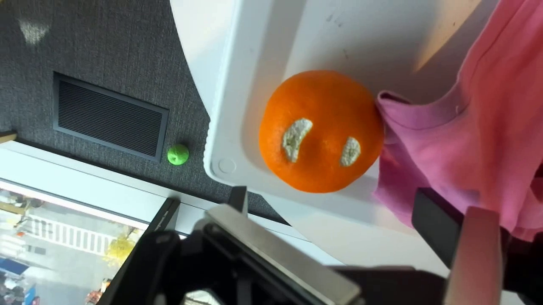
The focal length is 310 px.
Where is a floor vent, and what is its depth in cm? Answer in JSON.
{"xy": [110, 116], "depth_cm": 121.7}
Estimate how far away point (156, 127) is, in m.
1.221
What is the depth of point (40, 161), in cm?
132.0
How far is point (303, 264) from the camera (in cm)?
8.5
